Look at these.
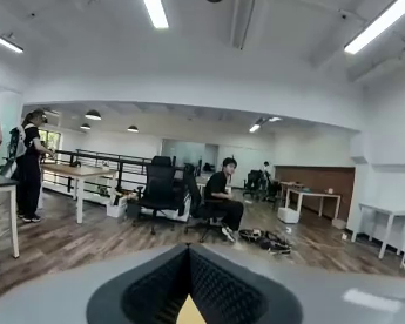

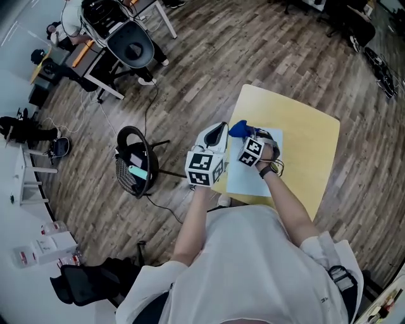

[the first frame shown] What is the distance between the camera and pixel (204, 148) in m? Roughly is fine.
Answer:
Approx. 5.3 meters.
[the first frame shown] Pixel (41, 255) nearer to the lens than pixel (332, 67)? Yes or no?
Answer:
Yes.
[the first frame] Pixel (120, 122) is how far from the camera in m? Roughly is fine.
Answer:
Approx. 5.2 meters.
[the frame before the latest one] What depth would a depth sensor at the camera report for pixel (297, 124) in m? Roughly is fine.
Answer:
Approx. 5.5 meters.
